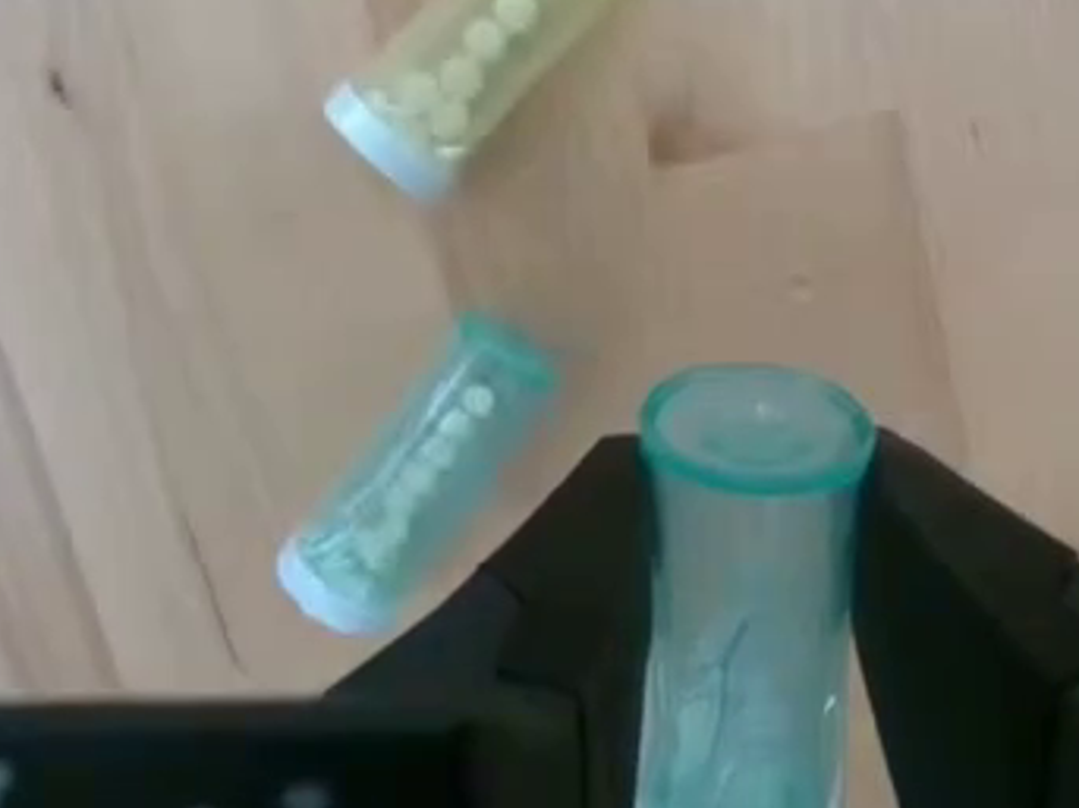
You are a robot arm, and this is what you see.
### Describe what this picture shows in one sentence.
A black gripper holds a translucent teal vial upright above a wooden surface, where another teal vial and a yellow vial, both containing small pale beads, are lying.

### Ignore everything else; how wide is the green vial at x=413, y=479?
0.025 metres

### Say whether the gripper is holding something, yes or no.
Yes, it is.

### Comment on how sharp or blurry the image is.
Somewhat blurry and soft.

